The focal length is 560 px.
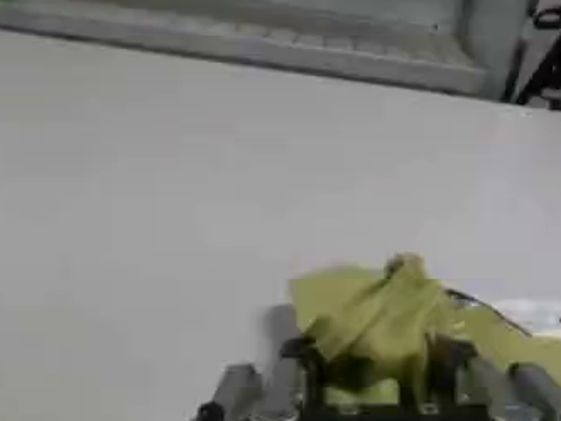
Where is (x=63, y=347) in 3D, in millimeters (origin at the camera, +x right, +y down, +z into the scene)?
(-78, 50, 213)

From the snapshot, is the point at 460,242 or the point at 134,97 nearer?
the point at 460,242

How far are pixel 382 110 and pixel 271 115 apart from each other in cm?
9.8

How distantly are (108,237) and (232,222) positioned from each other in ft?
0.197

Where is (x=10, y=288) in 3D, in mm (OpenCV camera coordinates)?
(-109, 32, 241)

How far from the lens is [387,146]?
15.77 inches

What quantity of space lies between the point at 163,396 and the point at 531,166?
30.6 cm

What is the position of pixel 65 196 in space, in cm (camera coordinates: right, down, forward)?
(-11.3, -0.7, 31.0)

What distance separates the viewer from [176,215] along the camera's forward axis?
299 mm

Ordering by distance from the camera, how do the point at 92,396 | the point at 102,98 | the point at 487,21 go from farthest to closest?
the point at 487,21 → the point at 102,98 → the point at 92,396

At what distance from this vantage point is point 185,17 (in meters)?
1.033

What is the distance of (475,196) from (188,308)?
0.643 feet

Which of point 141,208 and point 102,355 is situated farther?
point 141,208

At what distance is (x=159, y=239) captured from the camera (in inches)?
10.97

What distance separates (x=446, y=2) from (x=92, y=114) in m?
1.111

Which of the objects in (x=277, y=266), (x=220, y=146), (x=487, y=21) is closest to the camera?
(x=277, y=266)

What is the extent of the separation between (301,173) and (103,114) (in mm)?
160

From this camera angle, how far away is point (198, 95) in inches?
18.49

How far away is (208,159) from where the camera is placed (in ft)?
1.188

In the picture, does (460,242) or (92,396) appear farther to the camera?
(460,242)

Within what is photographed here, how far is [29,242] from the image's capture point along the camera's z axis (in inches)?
10.66

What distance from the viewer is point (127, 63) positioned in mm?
535

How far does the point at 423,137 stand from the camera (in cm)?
41.9
